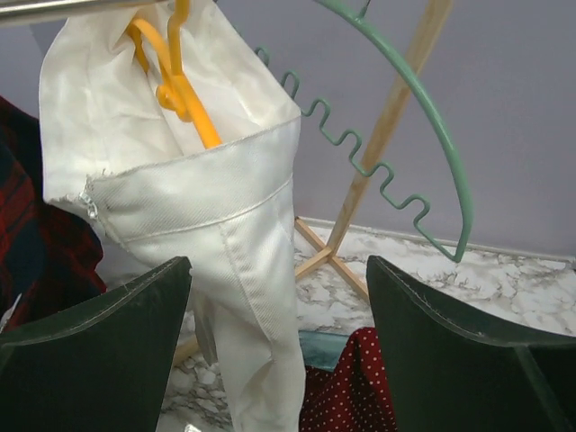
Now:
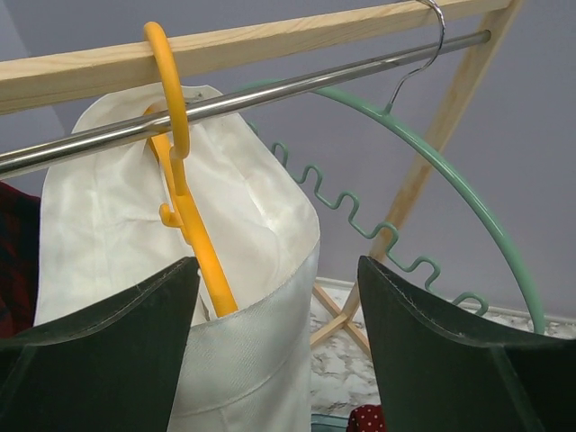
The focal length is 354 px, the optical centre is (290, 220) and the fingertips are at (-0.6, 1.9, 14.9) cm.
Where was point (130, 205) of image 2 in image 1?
[123, 103]
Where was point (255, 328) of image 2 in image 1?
[246, 159]
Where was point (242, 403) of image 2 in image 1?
[239, 220]
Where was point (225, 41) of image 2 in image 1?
out of view
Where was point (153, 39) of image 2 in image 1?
out of view
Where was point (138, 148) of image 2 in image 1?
[128, 53]
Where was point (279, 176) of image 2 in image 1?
[264, 79]
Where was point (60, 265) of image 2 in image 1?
[61, 147]
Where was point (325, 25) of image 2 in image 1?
out of view
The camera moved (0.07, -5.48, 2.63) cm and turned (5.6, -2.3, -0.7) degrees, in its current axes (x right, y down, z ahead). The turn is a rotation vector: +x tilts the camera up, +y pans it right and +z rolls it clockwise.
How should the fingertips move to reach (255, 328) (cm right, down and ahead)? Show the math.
Match in image 1: (246, 159)
Lens distortion: small
Corrected for the turn = (246, 159) rotated by (-5.6, 2.3, 0.7) degrees = (261, 194)
Disparity in y = 194 - 328 = -134 px
Pixels from centre = 194 - 220 = -26 px
Depth = (focal length * move down - pixels from centre * move ahead) / disparity = (354 * (-5.48) - (-26) * 2.63) / (-134) = (-1939.92 - (-68.38)) / (-134) = -1871.54 / (-134) = 14.0 cm
Right of the camera = (x - centre x) * depth / focal length = (255 - 290) * 14.0 / 354 = -1.4 cm
Down from the camera = (y - centre y) * depth / focal length = (328 - 220) * 14.0 / 354 = 4.3 cm
From the fingertips = (right, down, depth) - fingertips = (-1.4, 4.3, 14.0) - (-0.6, 1.9, 14.9) = (-0.8, 2.4, -0.9) cm
Between the fingers? yes
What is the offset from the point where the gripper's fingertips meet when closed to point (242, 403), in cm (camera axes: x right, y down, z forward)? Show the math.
Match in image 1: (239, 220)
Lens distortion: small
Corrected for the turn = (239, 220) rotated by (-5.6, 2.3, 0.7) degrees = (253, 254)
Disparity in y = 254 - 403 = -149 px
Pixels from centre = 254 - 220 = 34 px
Depth = (focal length * move down - pixels from centre * move ahead) / disparity = (354 * (-5.48) - 34 * 2.63) / (-149) = (-1939.92 - 89.42) / (-149) = -2029.34 / (-149) = 13.6 cm
Right of the camera = (x - centre x) * depth / focal length = (242 - 290) * 13.6 / 354 = -1.8 cm
Down from the camera = (y - centre y) * depth / focal length = (403 - 220) * 13.6 / 354 = 7.0 cm
From the fingertips = (right, down, depth) - fingertips = (-1.8, 7.0, 13.6) - (-0.6, 1.9, 14.9) = (-1.2, 5.1, -1.3) cm
Between the fingers? no
